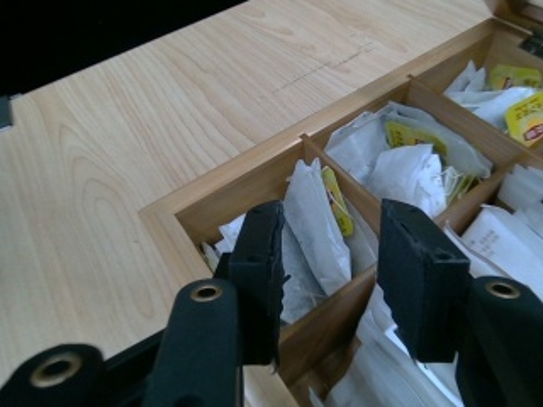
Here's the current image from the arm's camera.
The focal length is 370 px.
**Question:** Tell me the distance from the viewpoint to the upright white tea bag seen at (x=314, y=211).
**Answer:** I'd say 151 millimetres.

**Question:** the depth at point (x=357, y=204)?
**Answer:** 154 millimetres.

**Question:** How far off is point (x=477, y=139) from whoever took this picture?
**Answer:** Roughly 163 millimetres from the viewpoint.

